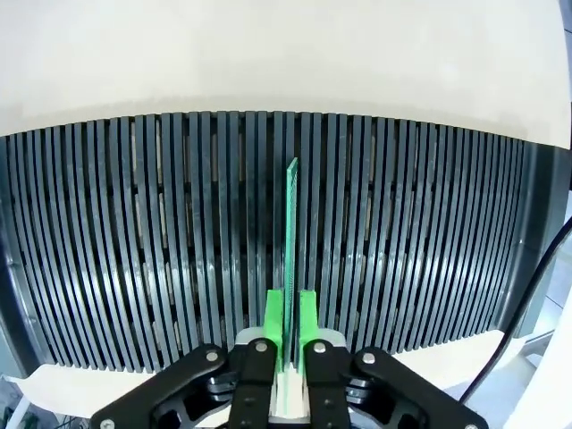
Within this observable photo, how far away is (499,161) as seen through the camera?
20.5 cm

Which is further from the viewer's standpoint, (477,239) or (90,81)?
(477,239)

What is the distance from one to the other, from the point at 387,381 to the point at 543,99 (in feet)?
1.015

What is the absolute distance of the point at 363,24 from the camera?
18.4 cm

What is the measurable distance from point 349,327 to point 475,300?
119 mm

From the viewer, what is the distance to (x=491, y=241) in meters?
0.222

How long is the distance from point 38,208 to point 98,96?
8.3cm

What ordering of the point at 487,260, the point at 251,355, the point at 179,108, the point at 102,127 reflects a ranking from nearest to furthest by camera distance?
the point at 251,355, the point at 102,127, the point at 179,108, the point at 487,260

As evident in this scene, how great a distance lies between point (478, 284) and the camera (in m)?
0.233

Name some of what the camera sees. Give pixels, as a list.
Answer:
- BCB (291, 215)

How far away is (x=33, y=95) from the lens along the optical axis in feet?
0.520

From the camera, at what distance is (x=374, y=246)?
20.5 cm

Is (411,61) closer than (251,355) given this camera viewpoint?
No

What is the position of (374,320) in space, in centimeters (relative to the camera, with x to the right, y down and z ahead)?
(6.5, 7.2, 22.3)

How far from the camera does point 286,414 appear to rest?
26.4cm

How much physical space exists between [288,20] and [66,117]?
0.159 m

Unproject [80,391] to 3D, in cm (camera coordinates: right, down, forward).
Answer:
(-19.1, 15.7, 22.4)

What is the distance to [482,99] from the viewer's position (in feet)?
0.696
